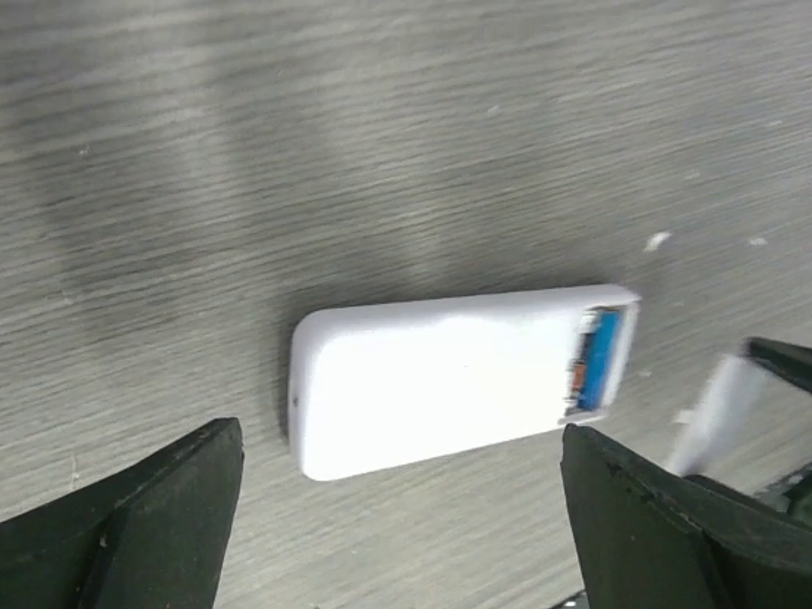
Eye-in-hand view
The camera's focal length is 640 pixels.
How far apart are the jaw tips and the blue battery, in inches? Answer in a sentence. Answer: From the end effector fingertips to the blue battery it is 4.7 in.
